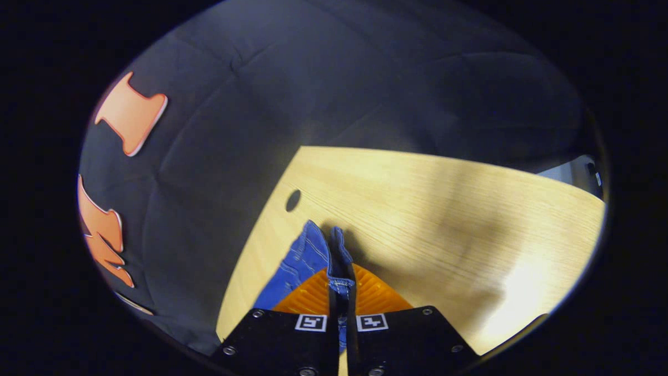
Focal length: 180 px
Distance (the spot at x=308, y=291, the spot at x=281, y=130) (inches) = 16.4
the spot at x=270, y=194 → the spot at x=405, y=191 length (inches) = 14.7
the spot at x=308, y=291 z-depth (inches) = 3.6
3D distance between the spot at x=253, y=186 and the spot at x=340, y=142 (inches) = 11.1
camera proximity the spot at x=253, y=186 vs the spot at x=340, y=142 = spot at x=253, y=186
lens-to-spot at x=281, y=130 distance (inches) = 16.3
